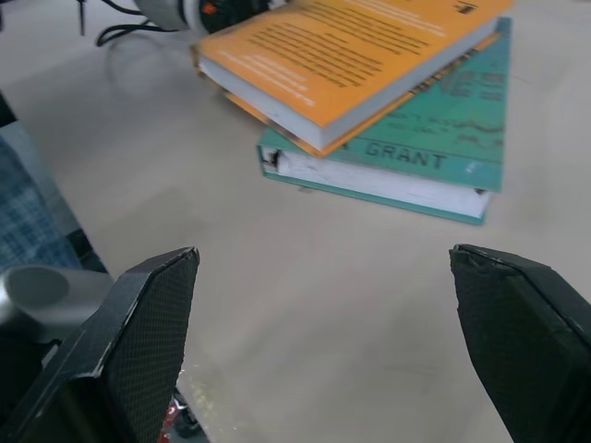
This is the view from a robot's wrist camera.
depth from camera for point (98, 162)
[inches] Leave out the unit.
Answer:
12.2
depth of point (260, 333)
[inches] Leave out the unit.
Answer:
8.1
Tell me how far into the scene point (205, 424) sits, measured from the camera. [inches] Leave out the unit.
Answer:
7.1
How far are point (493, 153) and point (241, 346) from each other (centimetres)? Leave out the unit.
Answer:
19.6
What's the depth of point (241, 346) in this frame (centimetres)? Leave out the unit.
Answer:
20.2
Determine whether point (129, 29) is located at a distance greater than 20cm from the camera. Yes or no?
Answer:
yes
